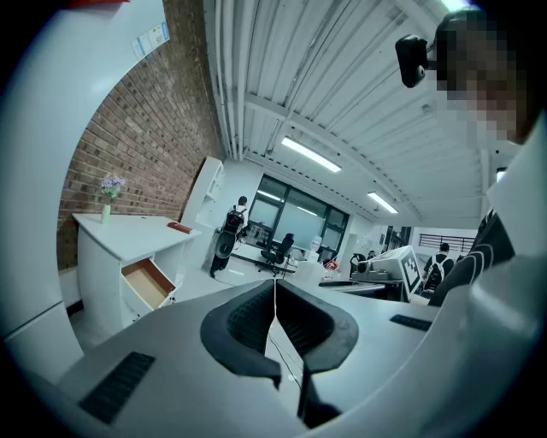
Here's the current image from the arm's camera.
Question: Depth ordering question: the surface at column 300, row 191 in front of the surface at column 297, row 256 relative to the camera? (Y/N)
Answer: N.

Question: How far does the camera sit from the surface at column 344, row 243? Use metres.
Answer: It's about 4.41m away.

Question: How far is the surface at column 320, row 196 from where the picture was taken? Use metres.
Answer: 4.26m.

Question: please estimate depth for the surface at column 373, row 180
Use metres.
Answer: The camera is 2.65m from the surface at column 373, row 180.

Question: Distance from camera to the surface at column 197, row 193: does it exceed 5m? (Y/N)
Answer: N.

